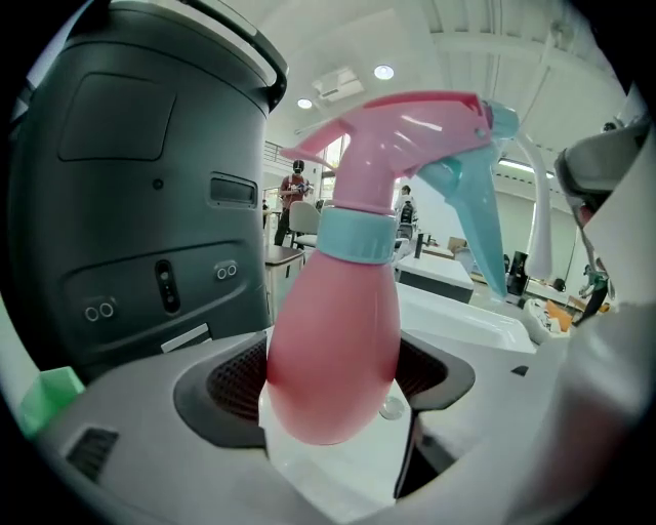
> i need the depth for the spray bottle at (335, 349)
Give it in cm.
7.3 centimetres
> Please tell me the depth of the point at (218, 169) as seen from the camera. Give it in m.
0.223 metres
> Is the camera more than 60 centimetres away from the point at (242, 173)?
No
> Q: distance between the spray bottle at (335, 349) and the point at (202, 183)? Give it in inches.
12.1 inches
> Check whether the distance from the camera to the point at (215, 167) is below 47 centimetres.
Yes
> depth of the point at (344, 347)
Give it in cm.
7.2 centimetres
